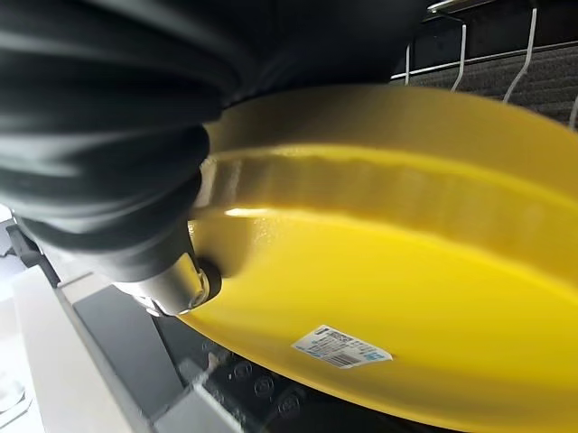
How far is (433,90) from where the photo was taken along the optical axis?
0.062m

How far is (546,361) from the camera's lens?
0.368 ft

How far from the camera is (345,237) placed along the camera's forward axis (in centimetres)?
9.2

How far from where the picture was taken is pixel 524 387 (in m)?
0.131

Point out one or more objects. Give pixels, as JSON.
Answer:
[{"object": "plate", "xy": [406, 289]}]

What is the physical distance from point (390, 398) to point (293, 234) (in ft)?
0.482

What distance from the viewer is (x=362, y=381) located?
0.591 ft

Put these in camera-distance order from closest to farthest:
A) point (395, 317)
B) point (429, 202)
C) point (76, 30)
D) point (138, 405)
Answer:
1. point (76, 30)
2. point (429, 202)
3. point (395, 317)
4. point (138, 405)

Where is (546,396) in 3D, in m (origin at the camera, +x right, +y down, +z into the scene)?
(0.126, 0.077, 0.130)

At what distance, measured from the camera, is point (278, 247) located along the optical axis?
106 millimetres

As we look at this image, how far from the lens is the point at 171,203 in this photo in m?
0.061

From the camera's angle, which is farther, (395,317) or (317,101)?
(395,317)

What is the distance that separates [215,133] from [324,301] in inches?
3.38

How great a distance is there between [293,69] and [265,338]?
157mm

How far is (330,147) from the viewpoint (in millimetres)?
64

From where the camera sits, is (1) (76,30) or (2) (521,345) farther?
(2) (521,345)

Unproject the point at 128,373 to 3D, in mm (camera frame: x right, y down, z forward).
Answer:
(-96, 94, 189)

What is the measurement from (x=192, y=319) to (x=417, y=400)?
5.76 inches
